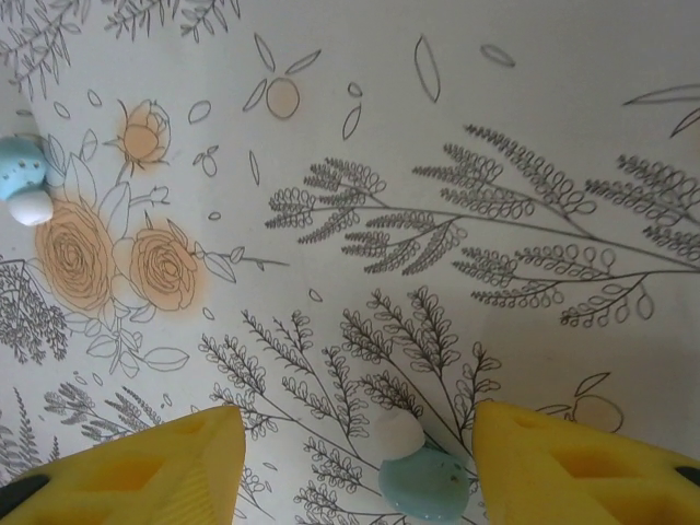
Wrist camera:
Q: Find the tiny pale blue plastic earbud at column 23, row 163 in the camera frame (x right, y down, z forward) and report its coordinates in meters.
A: [-0.102, -0.031, 0.131]
